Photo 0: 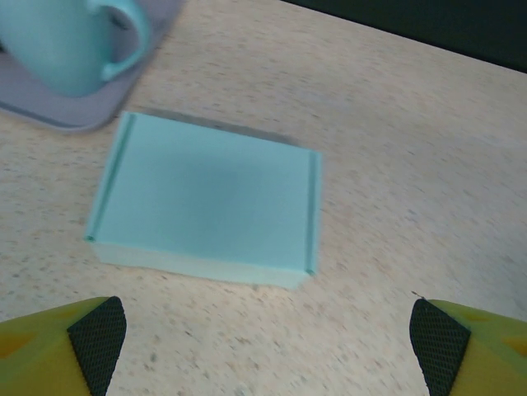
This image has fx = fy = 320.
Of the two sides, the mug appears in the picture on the left.
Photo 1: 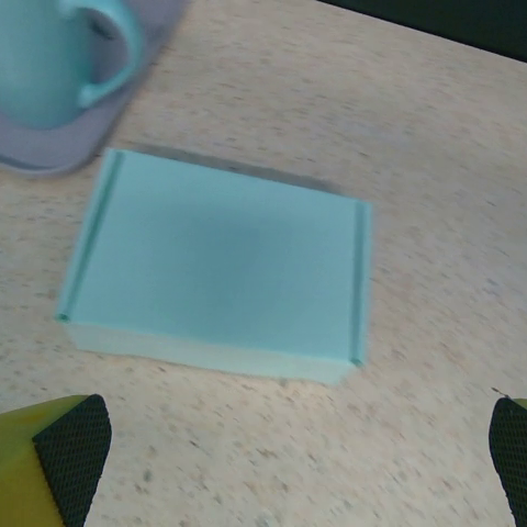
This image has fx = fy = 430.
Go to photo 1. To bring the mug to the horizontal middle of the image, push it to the right.
